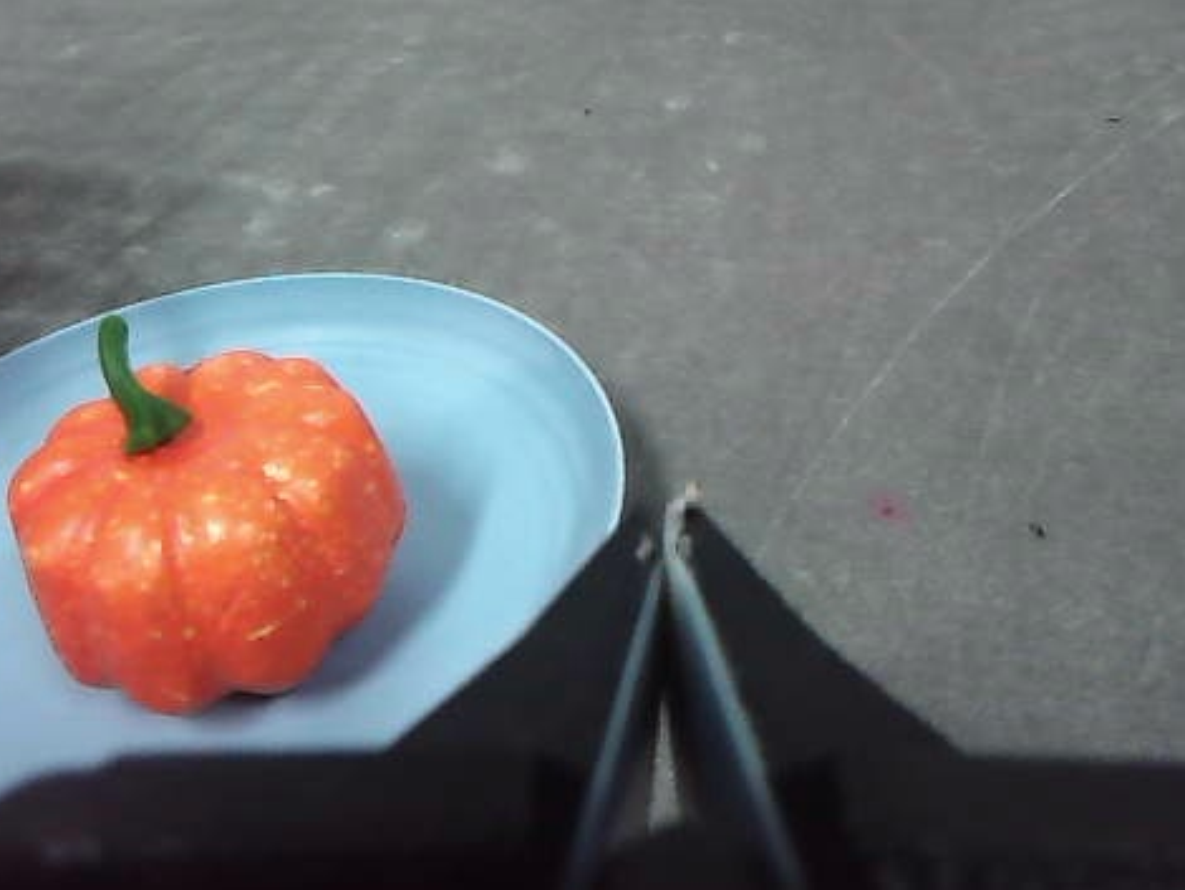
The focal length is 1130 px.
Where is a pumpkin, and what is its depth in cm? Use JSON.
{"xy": [202, 525], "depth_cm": 22.7}
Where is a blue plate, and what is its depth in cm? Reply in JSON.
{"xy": [492, 394], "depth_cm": 33.2}
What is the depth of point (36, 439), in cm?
32.3
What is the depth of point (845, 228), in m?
0.414
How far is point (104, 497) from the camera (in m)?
0.231
